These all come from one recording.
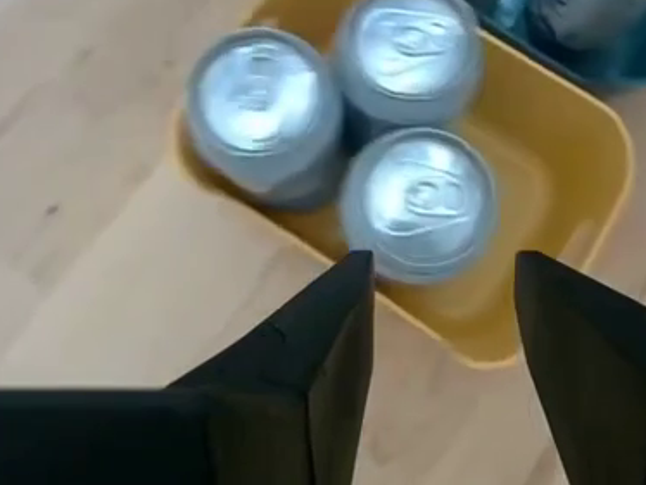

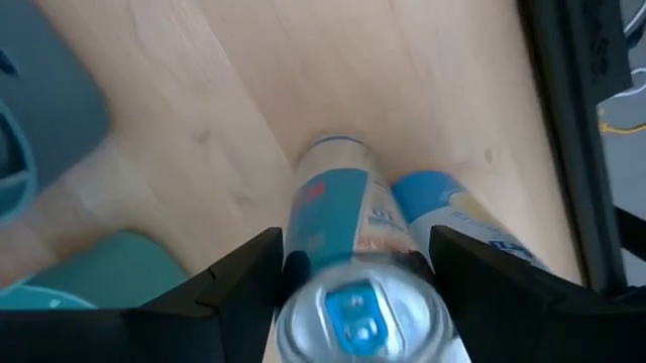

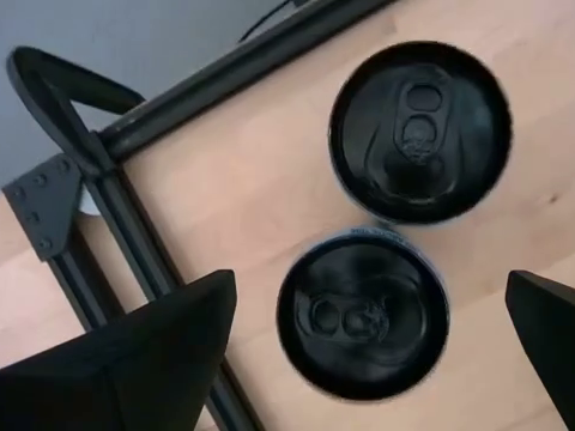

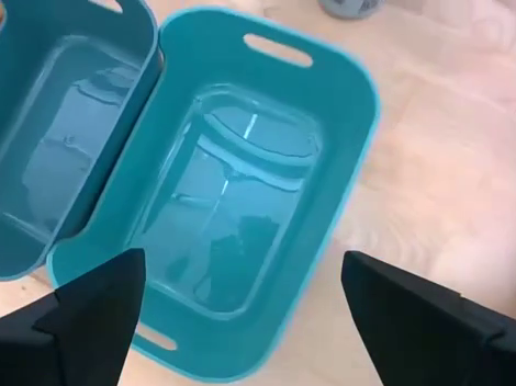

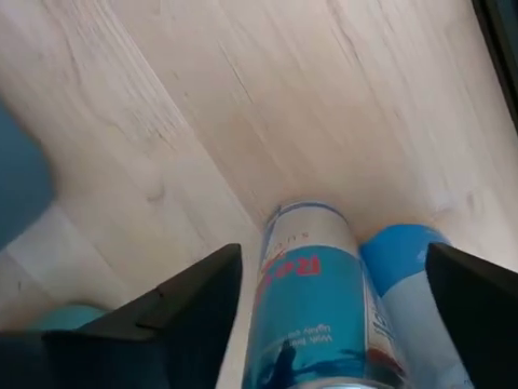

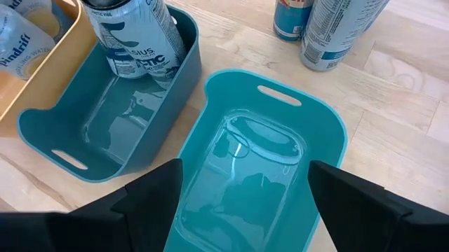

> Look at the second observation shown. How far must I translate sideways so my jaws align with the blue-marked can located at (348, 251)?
left: 0.4 cm
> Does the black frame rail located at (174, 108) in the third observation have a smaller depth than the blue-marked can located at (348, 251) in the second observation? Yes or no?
no
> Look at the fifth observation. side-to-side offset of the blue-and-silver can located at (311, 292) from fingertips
left: 0.7 cm
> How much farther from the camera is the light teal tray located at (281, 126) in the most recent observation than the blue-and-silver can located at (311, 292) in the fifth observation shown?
16.8 cm
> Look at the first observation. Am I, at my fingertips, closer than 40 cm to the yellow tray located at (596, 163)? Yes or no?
yes
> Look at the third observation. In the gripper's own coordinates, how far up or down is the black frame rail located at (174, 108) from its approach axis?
up: 3.7 cm
